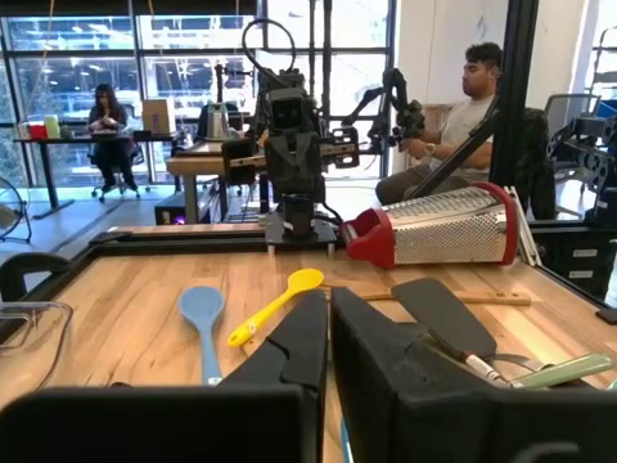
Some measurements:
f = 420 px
<question>depth from camera for the spot at 214,157
[1] 3.72 m [2] 1.92 m [3] 1.00 m [4] 7.18 m</question>
<answer>[2]</answer>
<question>What's the additional depth of the spot at 537,89 compared with the spot at 234,140?
[1] 4.76 m [2] 1.56 m [3] 3.28 m [4] 2.26 m</question>
<answer>[3]</answer>
<question>Need depth of the spot at 514,259 from the camera.
[1] 1.10 m [2] 0.43 m [3] 0.69 m</question>
<answer>[3]</answer>
<question>How far do you reckon the spot at 30,189 is from the spot at 514,259?
[1] 4.81 m [2] 2.85 m</question>
<answer>[1]</answer>
<question>What is the depth value of the spot at 30,189?
[1] 2.07 m [2] 1.02 m [3] 8.55 m [4] 4.20 m</question>
<answer>[4]</answer>
<question>Looking at this photo, what's the depth of the spot at 577,63?
[1] 12.91 m [2] 2.08 m [3] 7.02 m [4] 3.82 m</question>
<answer>[4]</answer>
<question>What's the z-distance of the spot at 585,41 from the camera?
[1] 1.58 m [2] 2.44 m [3] 3.77 m [4] 1.02 m</question>
<answer>[3]</answer>
